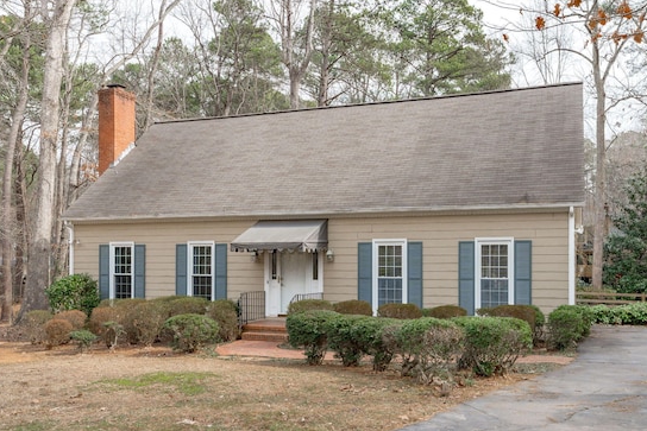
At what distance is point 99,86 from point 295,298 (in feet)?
57.7

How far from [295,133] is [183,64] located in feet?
54.5

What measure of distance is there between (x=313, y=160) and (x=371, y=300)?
4801 millimetres

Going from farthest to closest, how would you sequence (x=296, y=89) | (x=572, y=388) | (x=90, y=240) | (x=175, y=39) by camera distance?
(x=175, y=39)
(x=296, y=89)
(x=90, y=240)
(x=572, y=388)

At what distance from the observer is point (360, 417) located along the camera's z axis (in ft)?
23.4

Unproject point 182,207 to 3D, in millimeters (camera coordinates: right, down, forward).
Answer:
(-3832, -227, 17443)

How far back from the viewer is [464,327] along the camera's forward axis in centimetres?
919

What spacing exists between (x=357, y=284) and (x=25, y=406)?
8977 millimetres

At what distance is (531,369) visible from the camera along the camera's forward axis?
1047cm

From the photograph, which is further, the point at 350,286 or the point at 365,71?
the point at 365,71

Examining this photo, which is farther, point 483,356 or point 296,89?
point 296,89

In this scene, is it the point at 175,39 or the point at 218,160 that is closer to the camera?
the point at 218,160

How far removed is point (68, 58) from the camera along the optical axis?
26899mm

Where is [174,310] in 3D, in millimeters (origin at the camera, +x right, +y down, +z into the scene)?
(-3385, 2158, 14563)

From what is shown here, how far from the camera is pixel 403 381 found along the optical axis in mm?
9249

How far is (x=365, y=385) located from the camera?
9042 millimetres

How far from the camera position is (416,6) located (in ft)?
104

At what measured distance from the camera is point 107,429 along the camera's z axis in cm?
660

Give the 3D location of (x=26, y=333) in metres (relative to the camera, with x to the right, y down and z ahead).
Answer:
(-7.07, 2.80, 15.31)

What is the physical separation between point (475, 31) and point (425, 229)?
62.2 feet

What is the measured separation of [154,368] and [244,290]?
6051 mm

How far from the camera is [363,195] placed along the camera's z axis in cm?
1597

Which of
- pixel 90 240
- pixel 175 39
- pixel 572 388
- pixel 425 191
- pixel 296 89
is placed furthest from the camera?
pixel 175 39
